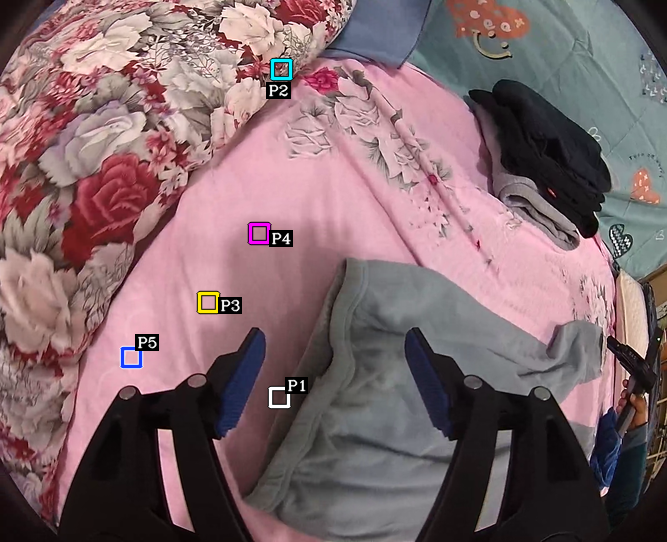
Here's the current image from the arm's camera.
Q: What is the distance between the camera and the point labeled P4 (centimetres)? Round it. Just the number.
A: 20
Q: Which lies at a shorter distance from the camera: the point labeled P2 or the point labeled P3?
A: point labeled P3
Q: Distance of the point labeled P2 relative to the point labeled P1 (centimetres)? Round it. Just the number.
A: 29
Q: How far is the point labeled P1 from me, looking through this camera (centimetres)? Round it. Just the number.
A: 16
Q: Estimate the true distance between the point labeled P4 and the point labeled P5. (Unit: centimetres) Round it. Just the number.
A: 14
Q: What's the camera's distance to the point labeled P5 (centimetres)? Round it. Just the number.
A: 13
